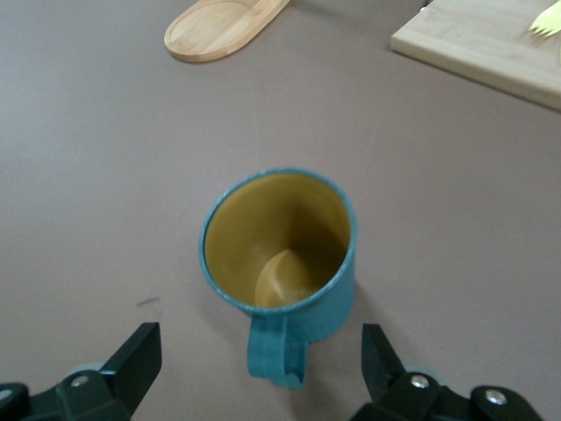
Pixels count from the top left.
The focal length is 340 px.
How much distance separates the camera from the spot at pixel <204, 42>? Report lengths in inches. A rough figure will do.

18 in

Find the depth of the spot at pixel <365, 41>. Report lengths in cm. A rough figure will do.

40 cm

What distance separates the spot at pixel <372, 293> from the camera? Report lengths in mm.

247 mm

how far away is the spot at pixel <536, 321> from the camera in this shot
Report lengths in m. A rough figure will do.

0.22 m

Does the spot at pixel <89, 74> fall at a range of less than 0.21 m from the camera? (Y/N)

N

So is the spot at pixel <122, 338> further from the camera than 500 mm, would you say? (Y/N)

N

